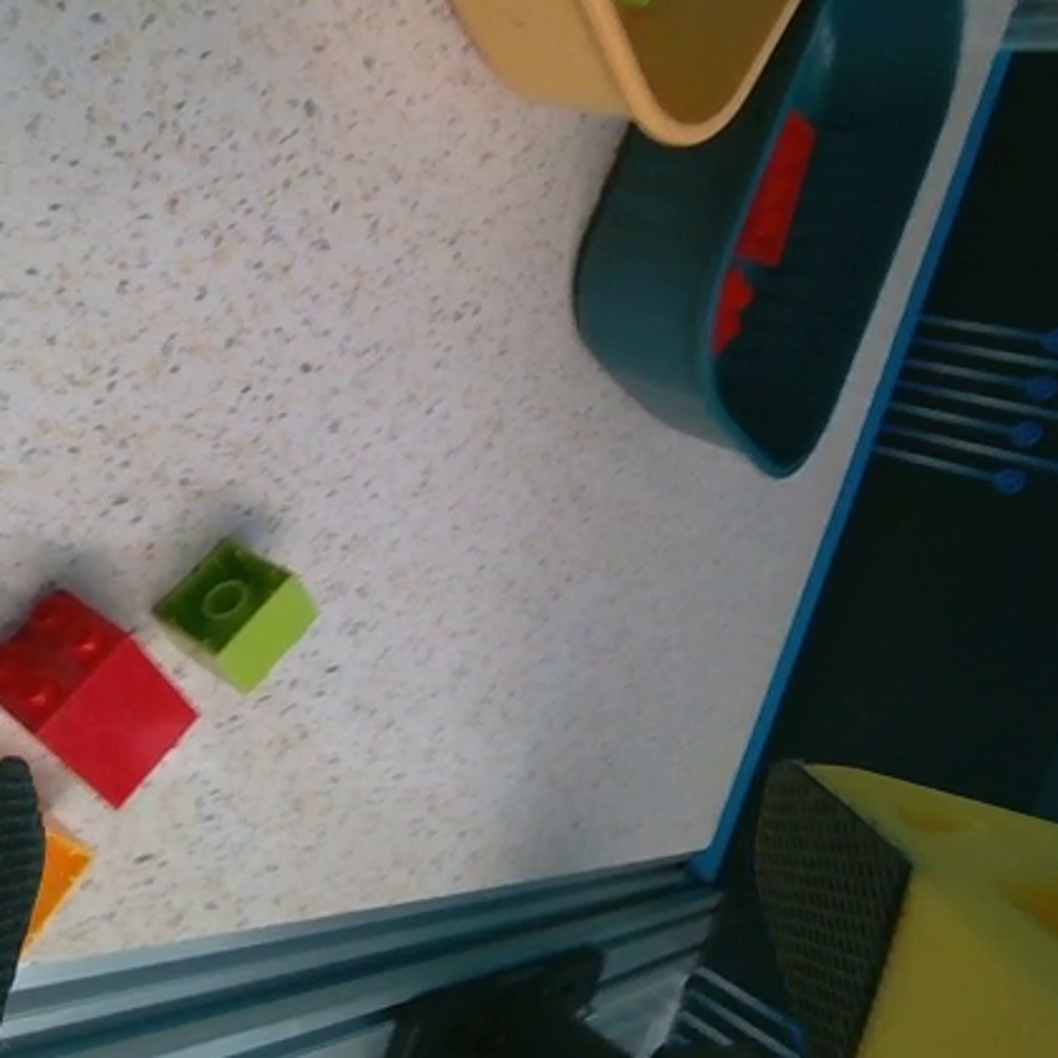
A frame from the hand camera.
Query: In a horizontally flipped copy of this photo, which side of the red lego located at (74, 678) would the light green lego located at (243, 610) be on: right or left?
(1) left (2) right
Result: 1
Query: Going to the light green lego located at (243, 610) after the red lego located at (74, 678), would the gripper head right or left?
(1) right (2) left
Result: 1
